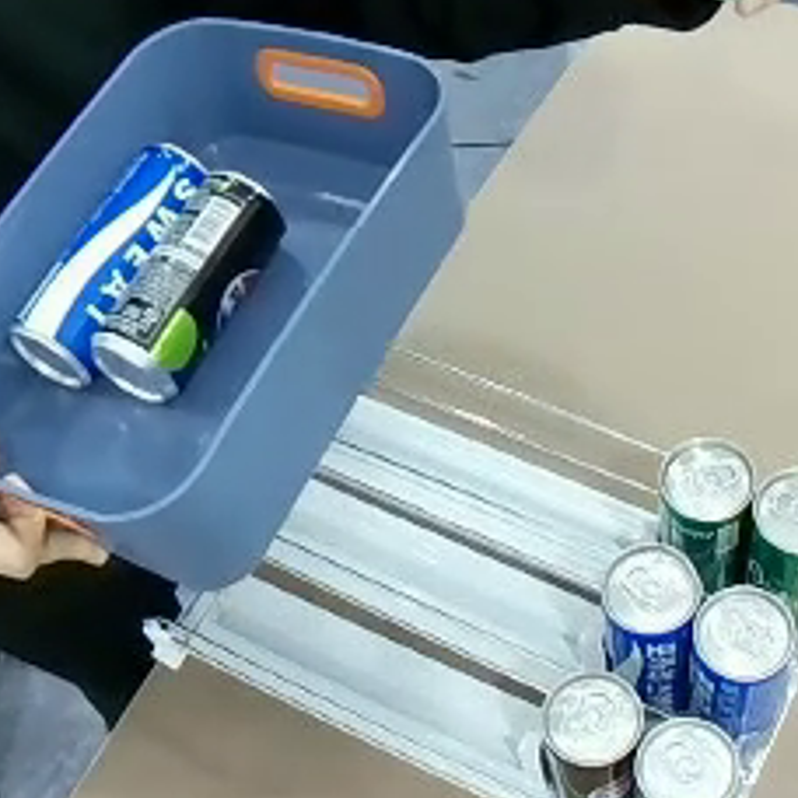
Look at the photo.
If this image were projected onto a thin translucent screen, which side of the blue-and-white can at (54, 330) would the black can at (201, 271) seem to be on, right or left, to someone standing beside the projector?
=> Right
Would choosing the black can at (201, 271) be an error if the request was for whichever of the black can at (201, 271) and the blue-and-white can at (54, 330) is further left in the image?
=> Yes
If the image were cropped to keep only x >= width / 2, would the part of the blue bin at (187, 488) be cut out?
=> Yes
